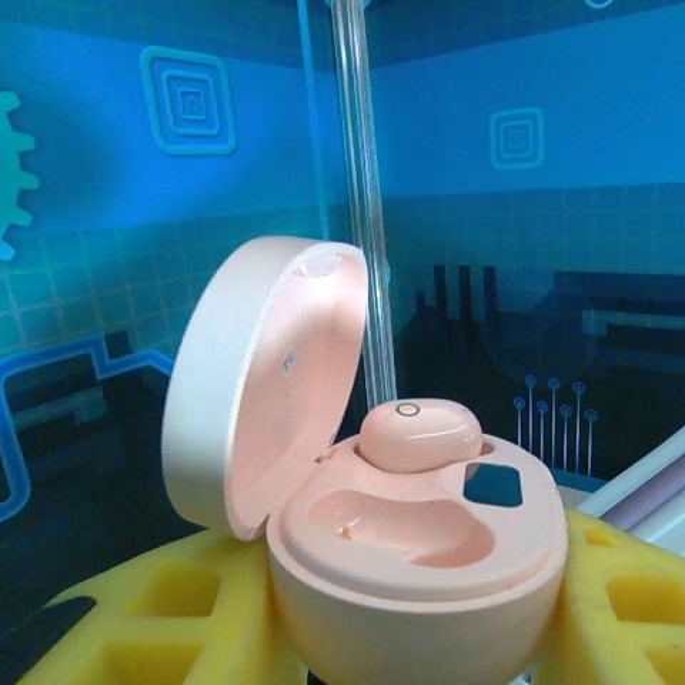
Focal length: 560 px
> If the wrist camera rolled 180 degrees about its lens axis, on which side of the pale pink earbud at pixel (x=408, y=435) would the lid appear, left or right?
Right.
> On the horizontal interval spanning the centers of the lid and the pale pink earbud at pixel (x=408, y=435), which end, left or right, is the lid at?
Left.
